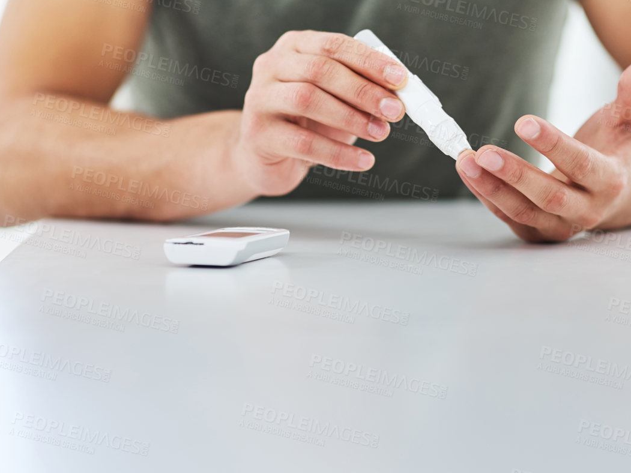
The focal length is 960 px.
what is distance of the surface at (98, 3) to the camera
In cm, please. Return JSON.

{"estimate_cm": 80.1}

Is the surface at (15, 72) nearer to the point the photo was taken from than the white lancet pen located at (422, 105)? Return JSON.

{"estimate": false}

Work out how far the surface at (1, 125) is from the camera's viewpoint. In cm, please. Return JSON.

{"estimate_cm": 75.2}

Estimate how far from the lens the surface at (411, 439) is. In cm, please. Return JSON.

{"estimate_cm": 37.8}

